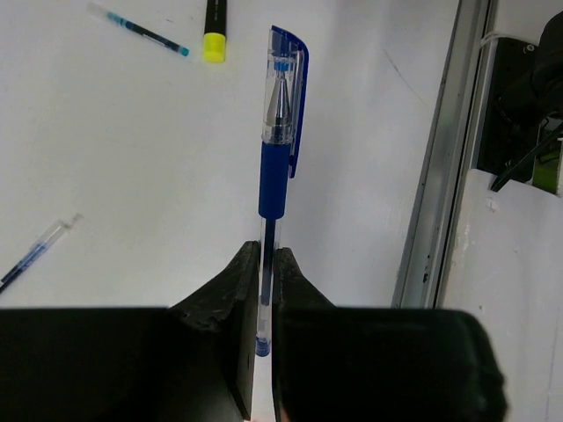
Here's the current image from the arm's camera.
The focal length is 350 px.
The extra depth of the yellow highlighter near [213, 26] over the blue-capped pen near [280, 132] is 32 cm.
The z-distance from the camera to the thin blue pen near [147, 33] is 44 cm.
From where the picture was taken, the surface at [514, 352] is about 41 cm away.
